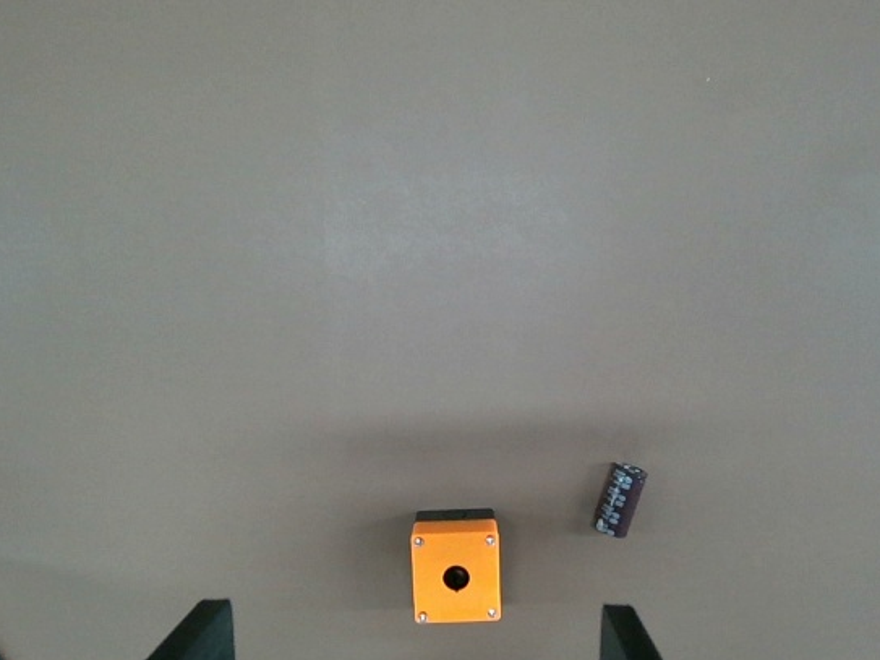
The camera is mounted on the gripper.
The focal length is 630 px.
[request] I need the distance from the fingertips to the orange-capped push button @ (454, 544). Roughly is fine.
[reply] 14 inches
